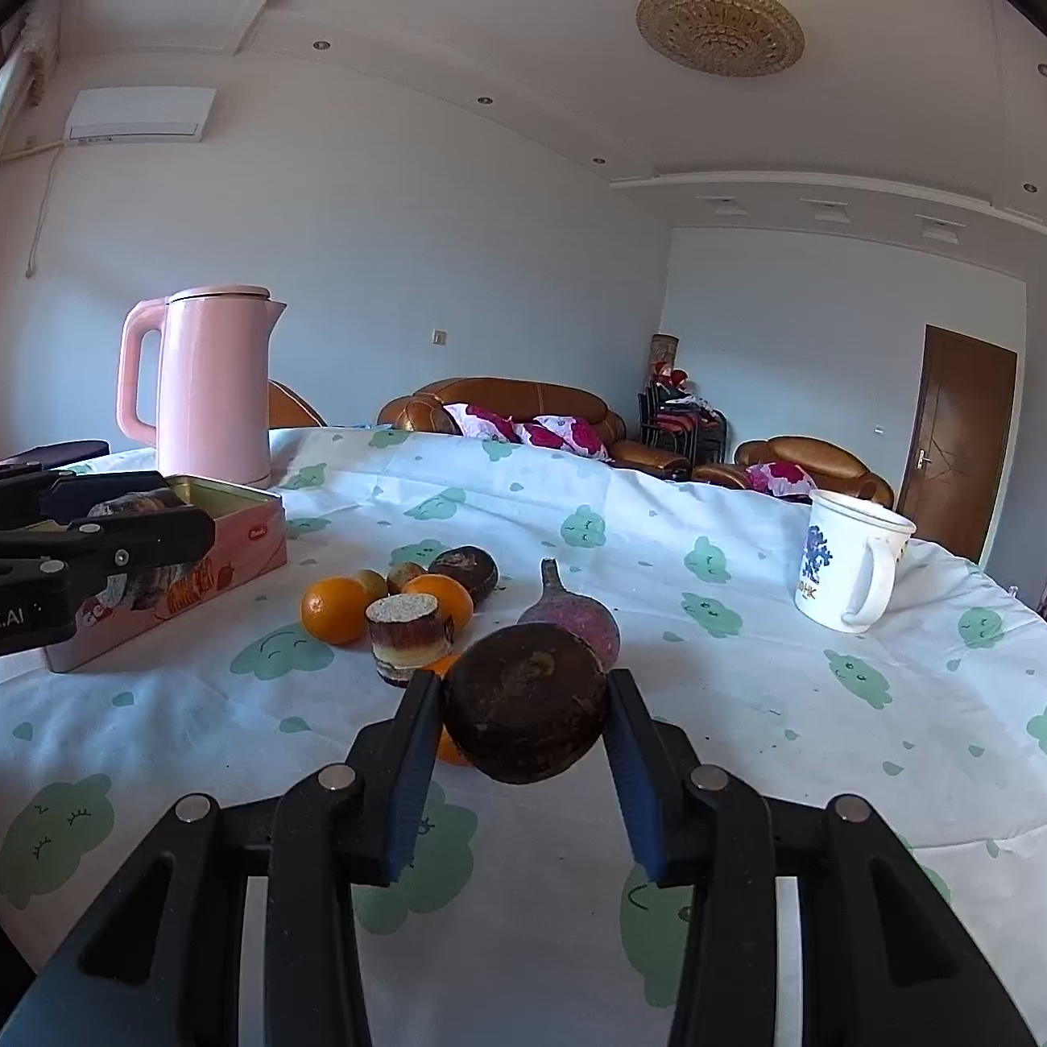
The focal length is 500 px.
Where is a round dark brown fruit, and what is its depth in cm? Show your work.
Position in the image: (527, 689)
Edge pixels: (459, 747), (596, 655)
Size in the image = sqrt((596 - 459)^2 + (747 - 655)^2) = 165 px
Physical size ≈ 3.7 cm
Depth = focal length * physical size / size in the image = 500 * 3.7 / 165 = 11.2 cm
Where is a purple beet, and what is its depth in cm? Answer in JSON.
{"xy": [581, 616], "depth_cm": 21.5}
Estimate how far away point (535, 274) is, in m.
3.22
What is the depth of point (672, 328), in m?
4.26
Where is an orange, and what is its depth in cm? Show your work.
Position in the image: (335, 605)
Edge pixels: (329, 643), (339, 576)
Size in the image = sqrt((339 - 329)^2 + (643 - 576)^2) = 68 px
Physical size ≈ 3.4 cm
Depth = focal length * physical size / size in the image = 500 * 3.4 / 68 = 25.0 cm
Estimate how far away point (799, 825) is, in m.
0.06
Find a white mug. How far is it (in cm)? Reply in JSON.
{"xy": [854, 543], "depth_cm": 30.3}
